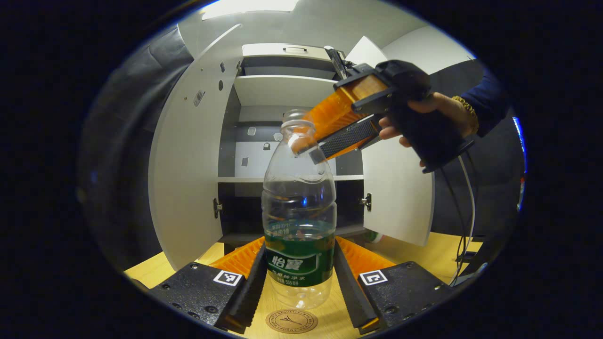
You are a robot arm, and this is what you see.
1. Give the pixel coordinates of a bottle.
(299, 221)
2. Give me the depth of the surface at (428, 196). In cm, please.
22.4
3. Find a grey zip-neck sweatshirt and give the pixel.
Not in the image
